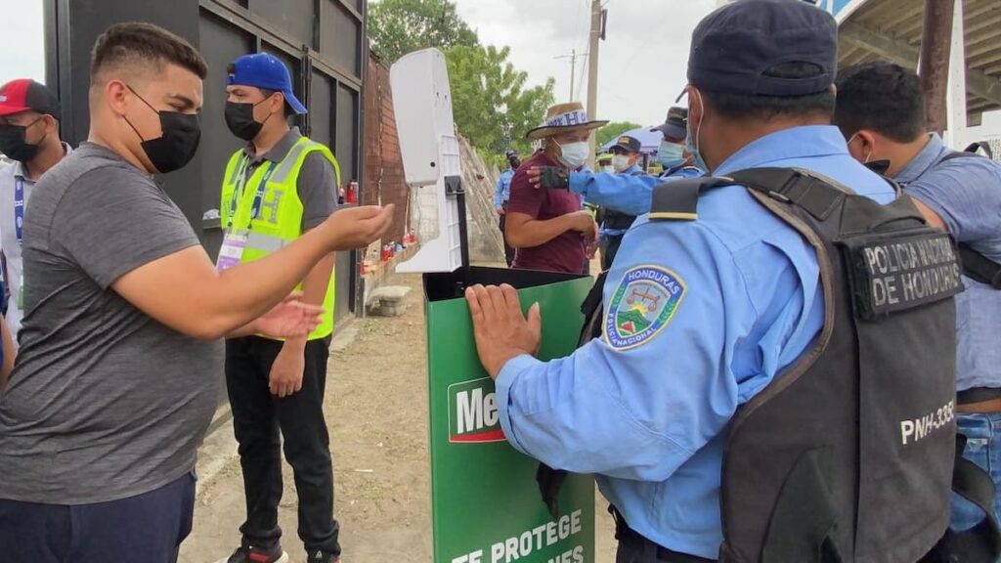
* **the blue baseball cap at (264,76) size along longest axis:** 24 centimeters
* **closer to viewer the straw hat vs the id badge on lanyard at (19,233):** The id badge on lanyard
